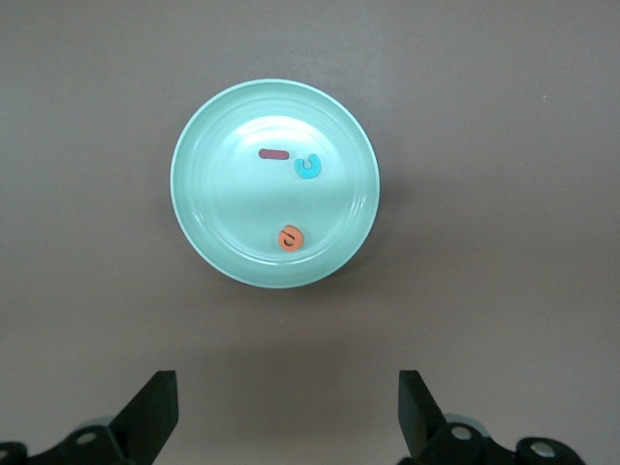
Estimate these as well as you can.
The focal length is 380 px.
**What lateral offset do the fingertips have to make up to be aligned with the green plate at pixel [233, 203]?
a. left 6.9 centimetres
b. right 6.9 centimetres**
a.

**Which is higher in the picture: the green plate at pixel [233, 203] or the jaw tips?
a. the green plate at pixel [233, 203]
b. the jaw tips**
a.

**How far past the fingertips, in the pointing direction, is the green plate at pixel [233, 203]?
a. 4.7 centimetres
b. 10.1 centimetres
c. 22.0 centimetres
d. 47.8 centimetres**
c.

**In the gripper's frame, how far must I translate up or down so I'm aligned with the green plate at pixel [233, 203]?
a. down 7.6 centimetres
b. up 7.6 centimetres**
b.

